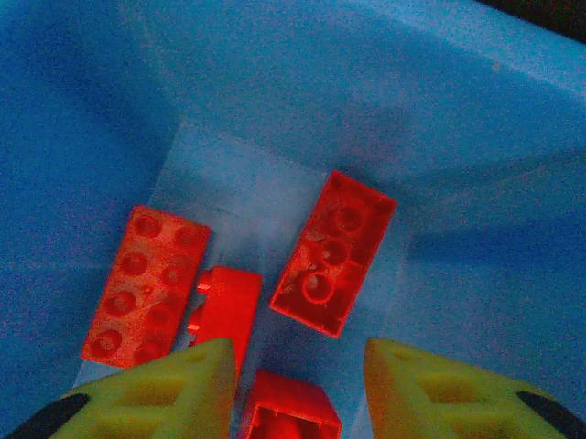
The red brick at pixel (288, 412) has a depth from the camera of 12.3 cm.
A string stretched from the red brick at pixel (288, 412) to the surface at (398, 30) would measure 11.9 cm.
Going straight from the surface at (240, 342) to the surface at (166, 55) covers 10.4 cm.
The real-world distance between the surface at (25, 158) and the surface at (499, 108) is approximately 11.4 cm.
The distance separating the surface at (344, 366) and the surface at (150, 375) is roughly 11.6 cm.
